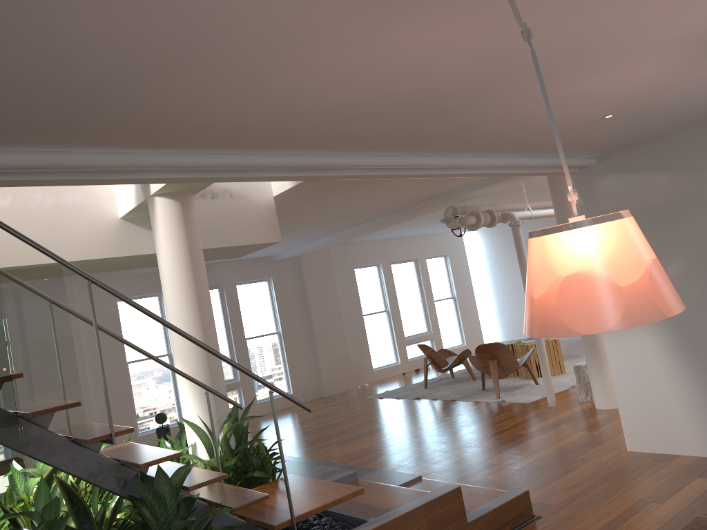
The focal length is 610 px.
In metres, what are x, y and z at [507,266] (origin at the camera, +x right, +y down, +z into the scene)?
(3.55, 0.04, 14.15)

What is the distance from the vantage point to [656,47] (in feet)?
8.28

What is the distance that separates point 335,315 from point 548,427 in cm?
613

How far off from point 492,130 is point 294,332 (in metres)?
8.33

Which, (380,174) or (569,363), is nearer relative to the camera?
(380,174)

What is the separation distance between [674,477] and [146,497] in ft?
11.3

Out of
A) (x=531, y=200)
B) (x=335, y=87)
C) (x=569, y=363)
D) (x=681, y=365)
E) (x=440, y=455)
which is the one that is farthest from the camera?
(x=531, y=200)

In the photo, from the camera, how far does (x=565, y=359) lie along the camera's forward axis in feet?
34.1

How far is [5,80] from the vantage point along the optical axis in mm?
1748

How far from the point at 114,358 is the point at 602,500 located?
7451 millimetres

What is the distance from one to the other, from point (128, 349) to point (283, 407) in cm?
289

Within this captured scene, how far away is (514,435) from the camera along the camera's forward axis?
6014 millimetres

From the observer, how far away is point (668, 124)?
413 cm

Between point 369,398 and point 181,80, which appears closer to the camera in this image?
point 181,80

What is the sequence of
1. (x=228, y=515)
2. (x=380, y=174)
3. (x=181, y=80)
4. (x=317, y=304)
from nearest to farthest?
(x=181, y=80) → (x=228, y=515) → (x=380, y=174) → (x=317, y=304)

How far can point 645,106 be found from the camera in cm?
350

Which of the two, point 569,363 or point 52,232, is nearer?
point 52,232

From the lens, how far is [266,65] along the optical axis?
198 cm

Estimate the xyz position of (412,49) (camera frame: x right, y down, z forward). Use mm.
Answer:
(200, -729, 2069)

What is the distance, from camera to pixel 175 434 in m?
9.63

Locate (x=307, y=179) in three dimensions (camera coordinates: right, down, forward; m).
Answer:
(-0.25, -0.48, 3.38)

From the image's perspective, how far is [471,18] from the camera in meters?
1.92

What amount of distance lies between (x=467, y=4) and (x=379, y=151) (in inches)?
62.4
